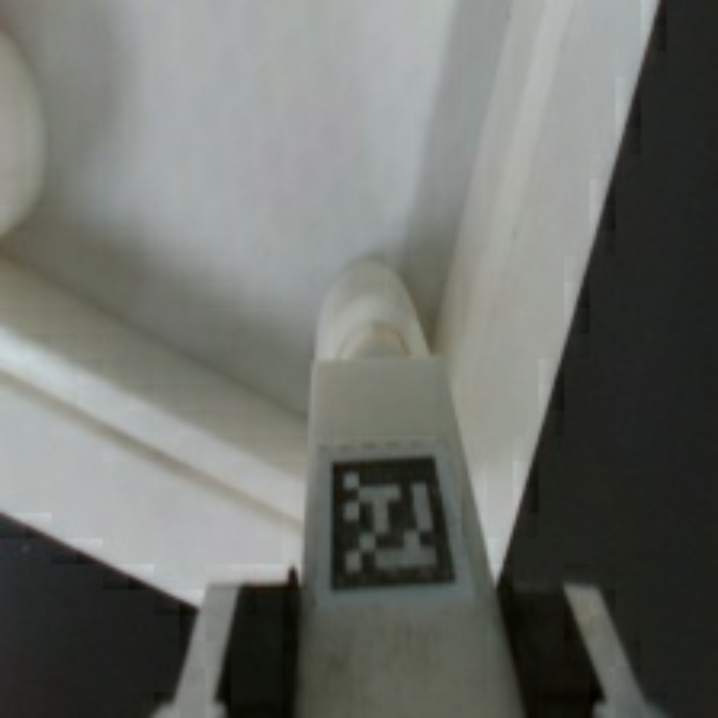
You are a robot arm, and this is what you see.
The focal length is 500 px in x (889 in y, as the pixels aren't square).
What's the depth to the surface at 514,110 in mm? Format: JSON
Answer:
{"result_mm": 129}
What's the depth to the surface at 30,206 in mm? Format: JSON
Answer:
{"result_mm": 144}
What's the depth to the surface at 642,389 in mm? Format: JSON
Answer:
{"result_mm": 173}
